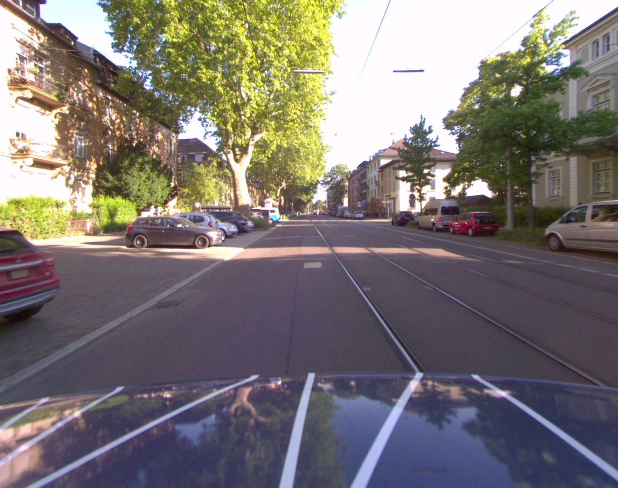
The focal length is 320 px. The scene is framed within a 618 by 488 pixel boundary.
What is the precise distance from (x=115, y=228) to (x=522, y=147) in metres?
25.0

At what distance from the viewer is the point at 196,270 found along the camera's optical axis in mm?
10017

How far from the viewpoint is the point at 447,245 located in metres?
14.6

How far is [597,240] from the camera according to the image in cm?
1044

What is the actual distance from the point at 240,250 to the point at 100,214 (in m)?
12.0

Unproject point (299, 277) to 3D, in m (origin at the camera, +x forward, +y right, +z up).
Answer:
(8.11, -0.22, -0.82)

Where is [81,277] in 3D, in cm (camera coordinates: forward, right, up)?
(865, -602, -86)

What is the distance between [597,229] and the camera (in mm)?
10285

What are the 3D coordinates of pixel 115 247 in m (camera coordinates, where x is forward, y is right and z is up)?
(14.76, -8.86, -0.10)

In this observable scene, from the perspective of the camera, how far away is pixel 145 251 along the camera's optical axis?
558 inches

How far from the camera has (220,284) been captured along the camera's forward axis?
26.4 ft

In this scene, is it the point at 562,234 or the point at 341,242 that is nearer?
the point at 562,234

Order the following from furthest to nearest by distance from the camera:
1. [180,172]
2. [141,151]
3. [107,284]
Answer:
[180,172] > [141,151] > [107,284]

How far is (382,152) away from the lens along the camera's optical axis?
7190cm

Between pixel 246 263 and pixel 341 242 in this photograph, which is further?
pixel 341 242

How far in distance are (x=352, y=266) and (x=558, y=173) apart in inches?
772

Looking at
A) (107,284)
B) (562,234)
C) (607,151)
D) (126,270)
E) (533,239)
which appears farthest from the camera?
(607,151)

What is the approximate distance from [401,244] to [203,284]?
976 centimetres

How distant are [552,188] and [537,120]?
11223mm

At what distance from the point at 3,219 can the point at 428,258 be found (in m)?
17.7

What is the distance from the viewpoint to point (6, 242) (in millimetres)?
4442

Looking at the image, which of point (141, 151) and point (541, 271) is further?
point (141, 151)

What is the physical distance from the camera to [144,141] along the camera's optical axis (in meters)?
32.6
